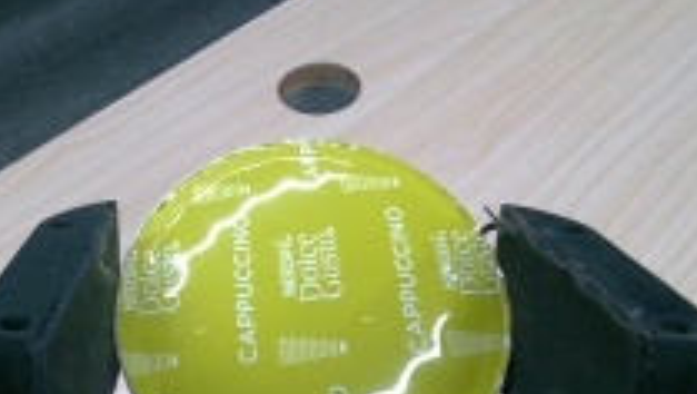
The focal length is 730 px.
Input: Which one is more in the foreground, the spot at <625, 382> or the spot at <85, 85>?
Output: the spot at <625, 382>
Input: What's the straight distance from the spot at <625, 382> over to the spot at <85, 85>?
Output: about 1.554 m
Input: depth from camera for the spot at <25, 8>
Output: about 1.709 m
